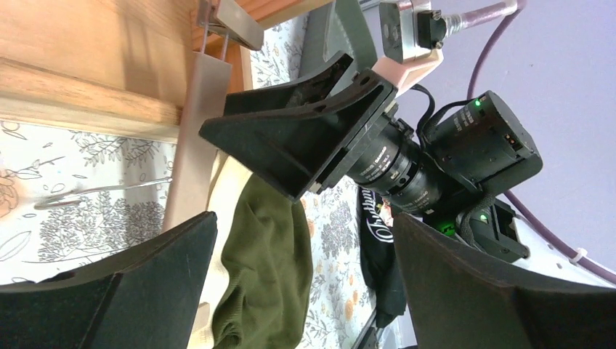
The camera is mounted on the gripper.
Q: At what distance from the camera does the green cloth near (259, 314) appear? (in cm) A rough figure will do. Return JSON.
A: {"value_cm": 33}
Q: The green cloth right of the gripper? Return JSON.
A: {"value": false}
